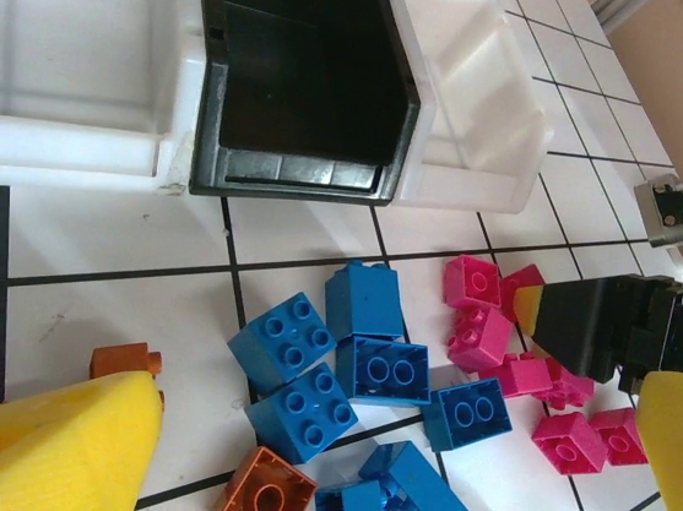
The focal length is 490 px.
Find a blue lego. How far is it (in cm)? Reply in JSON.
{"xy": [307, 413], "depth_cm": 21.1}
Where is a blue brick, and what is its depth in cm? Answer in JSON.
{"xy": [287, 338], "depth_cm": 22.1}
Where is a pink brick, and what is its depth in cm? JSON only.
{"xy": [565, 438], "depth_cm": 30.9}
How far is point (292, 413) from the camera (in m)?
0.204
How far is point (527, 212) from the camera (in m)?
0.425
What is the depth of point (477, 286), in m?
0.332
